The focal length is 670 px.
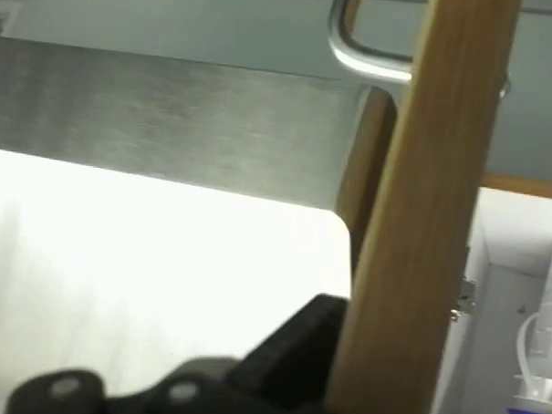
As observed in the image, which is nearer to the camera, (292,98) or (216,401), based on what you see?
(216,401)

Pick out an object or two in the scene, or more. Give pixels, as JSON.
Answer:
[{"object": "door", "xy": [432, 174]}]

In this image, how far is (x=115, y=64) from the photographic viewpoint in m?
0.406

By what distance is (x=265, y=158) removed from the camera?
1.189 feet

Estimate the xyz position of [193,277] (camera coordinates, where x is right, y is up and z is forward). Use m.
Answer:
(-0.054, -0.048, 0.468)

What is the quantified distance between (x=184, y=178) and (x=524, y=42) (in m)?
0.785

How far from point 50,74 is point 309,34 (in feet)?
2.102

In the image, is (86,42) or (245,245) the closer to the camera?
(245,245)

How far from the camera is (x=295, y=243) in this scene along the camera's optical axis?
0.388 metres

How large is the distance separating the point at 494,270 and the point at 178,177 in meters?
0.511

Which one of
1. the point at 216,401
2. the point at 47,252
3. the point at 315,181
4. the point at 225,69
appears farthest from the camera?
the point at 47,252

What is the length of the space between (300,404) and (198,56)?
1.002 m

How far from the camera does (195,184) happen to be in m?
0.370

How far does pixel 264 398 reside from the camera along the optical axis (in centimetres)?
10.9

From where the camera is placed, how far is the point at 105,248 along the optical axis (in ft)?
1.548

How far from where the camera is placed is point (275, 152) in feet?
1.187

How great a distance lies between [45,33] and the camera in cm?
115.2

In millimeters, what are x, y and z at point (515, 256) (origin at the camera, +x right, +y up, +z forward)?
(261, -54, 702)
